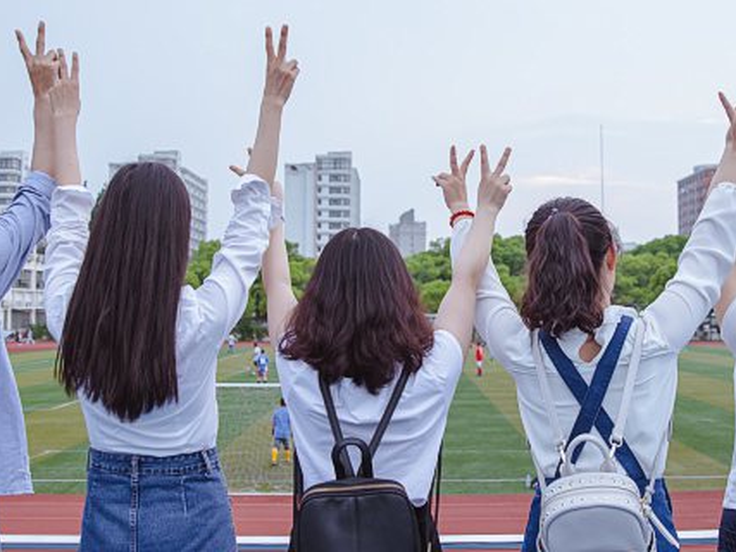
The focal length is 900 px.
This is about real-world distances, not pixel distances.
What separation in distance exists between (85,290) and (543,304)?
1089mm

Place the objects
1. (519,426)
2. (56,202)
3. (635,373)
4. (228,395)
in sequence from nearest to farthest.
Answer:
(635,373), (56,202), (519,426), (228,395)

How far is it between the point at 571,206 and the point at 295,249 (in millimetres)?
65630

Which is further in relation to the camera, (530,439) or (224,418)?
(224,418)

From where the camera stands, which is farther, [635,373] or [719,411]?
[719,411]

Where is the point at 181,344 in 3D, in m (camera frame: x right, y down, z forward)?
(-0.44, 0.16, 2.20)

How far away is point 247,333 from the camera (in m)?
57.0

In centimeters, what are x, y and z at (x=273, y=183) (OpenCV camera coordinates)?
(-27, -26, 261)

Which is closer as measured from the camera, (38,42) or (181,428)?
(181,428)

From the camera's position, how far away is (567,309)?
2083 millimetres

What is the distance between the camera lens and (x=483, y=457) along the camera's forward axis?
55.9 ft

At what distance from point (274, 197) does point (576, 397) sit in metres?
1.10

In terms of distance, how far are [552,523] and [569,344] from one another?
432mm

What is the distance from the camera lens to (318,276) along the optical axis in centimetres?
218

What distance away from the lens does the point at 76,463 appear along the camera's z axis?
56.7ft

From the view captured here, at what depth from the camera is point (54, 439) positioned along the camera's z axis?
20.4m

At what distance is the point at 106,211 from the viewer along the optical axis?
2.25 m

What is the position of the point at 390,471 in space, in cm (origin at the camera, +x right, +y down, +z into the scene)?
(5, 45, 208)

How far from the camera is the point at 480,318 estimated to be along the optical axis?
2334 mm

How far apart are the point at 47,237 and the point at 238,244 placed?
0.53m

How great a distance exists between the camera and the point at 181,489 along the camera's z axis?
7.43ft

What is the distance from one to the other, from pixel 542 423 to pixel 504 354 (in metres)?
0.19

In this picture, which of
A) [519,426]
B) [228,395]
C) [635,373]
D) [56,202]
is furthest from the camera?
[228,395]
